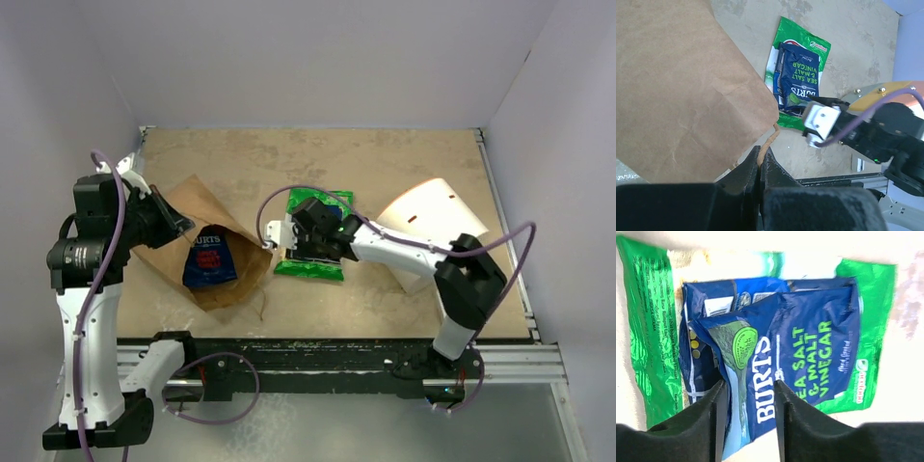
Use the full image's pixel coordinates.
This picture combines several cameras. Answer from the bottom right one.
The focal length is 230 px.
Left or right of the claw is the green packet seen at (649,327)?
Answer: Left!
remaining end effector advance to the green packet seen at (649,327) in inches?
Answer: 1.3 inches or so.
